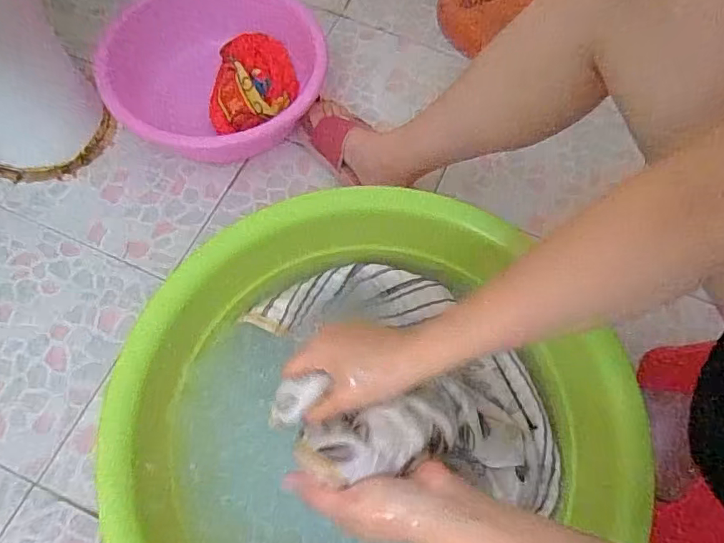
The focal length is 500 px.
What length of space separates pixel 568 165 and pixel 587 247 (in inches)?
20.64

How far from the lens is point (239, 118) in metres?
0.772

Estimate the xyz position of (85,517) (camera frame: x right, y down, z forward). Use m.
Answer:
(-0.329, 0.292, 0.573)

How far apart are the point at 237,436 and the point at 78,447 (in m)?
0.247

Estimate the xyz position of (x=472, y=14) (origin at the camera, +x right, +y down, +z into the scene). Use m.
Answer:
(0.185, -0.431, 0.854)

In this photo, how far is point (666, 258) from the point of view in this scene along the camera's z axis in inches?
12.84

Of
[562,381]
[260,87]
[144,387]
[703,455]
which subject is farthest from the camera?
[260,87]

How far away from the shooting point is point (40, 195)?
0.742 meters

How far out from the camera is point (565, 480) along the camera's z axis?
0.498 metres

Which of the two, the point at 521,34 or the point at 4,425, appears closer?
the point at 521,34

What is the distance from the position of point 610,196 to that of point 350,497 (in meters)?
0.280

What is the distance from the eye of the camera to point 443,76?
0.903 meters

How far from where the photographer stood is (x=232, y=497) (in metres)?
0.483

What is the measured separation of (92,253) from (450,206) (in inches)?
20.36

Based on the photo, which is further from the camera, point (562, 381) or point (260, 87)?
point (260, 87)

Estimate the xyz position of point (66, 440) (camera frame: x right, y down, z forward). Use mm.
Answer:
(-370, 212, 606)

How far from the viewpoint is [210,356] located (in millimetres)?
527

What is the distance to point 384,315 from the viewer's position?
22.99 inches

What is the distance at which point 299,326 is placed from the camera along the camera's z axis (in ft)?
1.841

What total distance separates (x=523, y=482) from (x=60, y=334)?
605 millimetres

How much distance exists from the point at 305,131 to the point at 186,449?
1.611ft

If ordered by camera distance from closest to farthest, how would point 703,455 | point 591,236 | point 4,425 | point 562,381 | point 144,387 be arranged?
1. point 591,236
2. point 703,455
3. point 144,387
4. point 562,381
5. point 4,425

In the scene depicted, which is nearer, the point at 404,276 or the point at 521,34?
the point at 521,34
